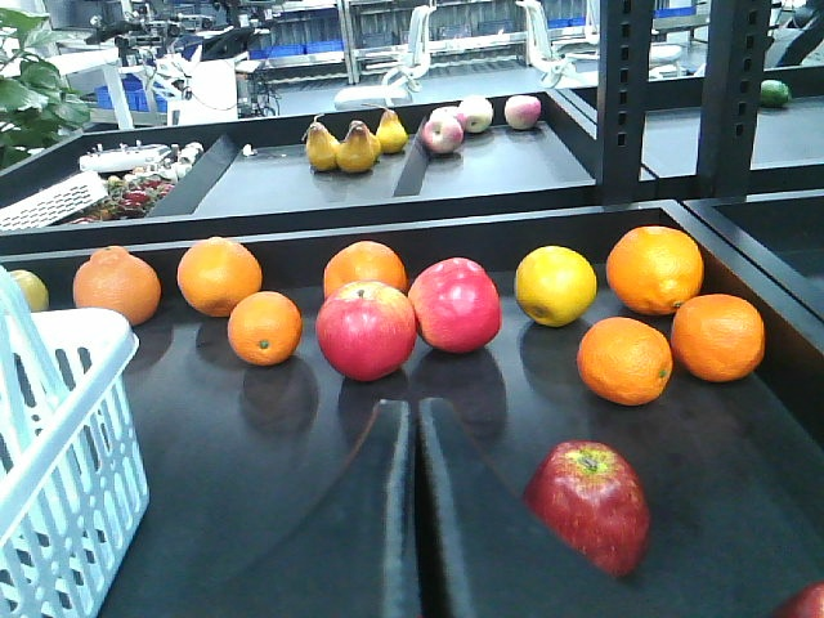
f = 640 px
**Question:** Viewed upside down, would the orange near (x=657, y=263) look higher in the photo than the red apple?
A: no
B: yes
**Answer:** A

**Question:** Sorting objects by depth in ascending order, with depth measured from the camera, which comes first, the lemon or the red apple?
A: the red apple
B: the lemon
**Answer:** A

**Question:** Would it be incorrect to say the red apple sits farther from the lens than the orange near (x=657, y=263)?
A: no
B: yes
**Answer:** B

